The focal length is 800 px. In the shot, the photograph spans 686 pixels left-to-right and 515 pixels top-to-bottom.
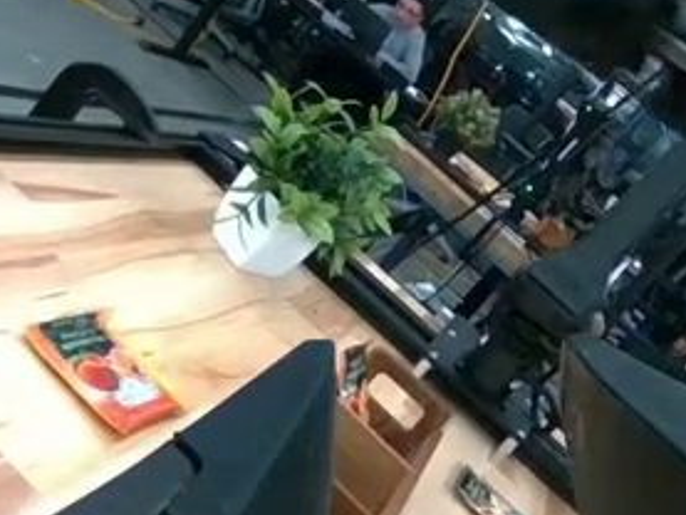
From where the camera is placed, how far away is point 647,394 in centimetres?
8.4

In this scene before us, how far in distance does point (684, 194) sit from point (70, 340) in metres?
0.541

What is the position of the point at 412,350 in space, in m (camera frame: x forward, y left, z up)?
(0.769, -0.067, -0.088)

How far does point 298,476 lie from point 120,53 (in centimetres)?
389.4

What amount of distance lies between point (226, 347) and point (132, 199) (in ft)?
0.573

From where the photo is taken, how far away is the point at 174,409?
1.458 ft

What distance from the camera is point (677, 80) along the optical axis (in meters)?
0.384

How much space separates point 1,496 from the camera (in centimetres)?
32.1

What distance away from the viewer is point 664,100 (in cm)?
39.0

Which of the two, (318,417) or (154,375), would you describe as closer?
(318,417)

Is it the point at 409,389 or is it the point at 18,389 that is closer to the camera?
the point at 18,389

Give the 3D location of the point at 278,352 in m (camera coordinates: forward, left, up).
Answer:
(0.592, 0.047, -0.069)

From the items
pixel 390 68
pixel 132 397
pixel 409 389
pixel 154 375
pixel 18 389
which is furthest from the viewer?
pixel 390 68

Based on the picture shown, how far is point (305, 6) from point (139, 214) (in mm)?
3168

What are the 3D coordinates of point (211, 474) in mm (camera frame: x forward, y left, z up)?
(70, 11, -19)

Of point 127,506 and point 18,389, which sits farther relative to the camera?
point 18,389

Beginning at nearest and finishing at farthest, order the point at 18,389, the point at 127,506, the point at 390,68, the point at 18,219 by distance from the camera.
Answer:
the point at 127,506
the point at 18,389
the point at 18,219
the point at 390,68

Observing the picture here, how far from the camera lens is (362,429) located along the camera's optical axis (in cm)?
47.9

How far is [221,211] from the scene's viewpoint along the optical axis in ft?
2.264

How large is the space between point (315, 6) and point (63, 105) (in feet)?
9.992

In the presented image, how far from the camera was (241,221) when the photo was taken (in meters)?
0.666

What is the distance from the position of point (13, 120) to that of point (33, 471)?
0.312 m

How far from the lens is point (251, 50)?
373.2 cm
